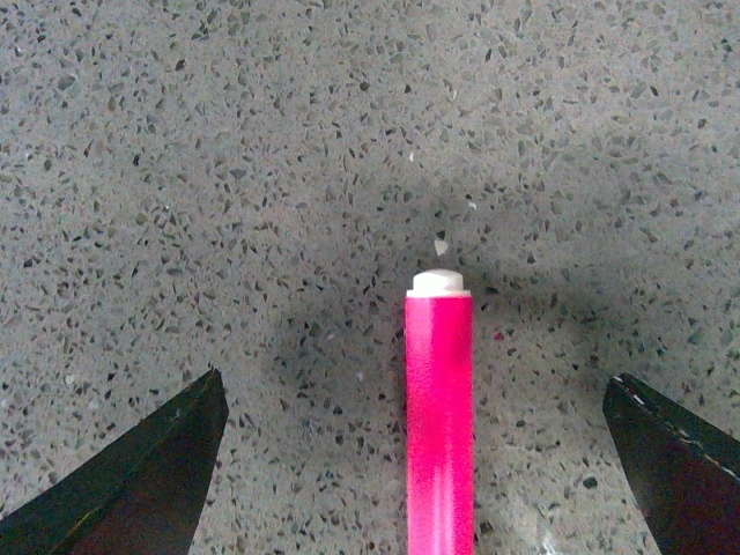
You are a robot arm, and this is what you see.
How far off is the pink pen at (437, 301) from the fingertips in each gripper direction? 0.3 inches to the right, 0.7 inches up, 0.3 inches forward
